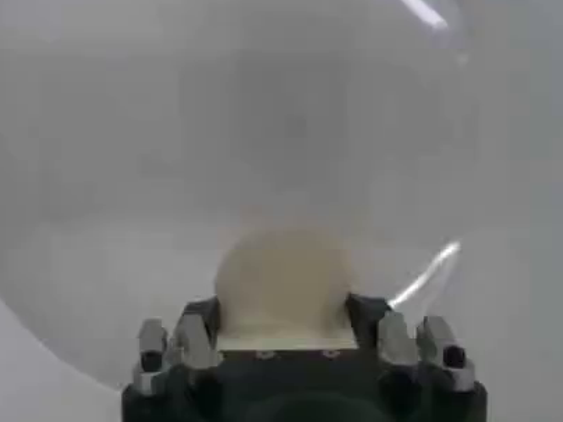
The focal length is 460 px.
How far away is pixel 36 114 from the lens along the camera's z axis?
253mm

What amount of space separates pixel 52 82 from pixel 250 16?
12.4 cm

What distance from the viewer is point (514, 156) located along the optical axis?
36.1cm

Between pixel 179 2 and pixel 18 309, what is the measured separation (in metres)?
0.203

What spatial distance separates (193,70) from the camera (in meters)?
0.279

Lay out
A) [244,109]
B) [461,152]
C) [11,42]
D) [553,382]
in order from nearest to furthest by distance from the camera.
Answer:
[11,42] < [244,109] < [461,152] < [553,382]

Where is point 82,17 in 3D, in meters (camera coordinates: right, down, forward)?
(-0.112, -0.109, 0.254)

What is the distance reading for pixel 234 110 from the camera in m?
0.289

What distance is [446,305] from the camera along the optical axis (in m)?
0.354

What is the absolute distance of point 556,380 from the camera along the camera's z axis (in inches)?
15.77

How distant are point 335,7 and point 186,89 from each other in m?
0.111

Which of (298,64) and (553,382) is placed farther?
(553,382)

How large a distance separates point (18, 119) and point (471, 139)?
0.299 metres

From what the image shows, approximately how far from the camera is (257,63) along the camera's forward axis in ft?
0.950

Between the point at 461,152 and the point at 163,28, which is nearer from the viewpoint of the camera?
the point at 163,28

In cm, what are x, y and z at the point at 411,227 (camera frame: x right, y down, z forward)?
(9.1, 1.2, 32.5)

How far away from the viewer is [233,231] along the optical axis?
29.5 cm
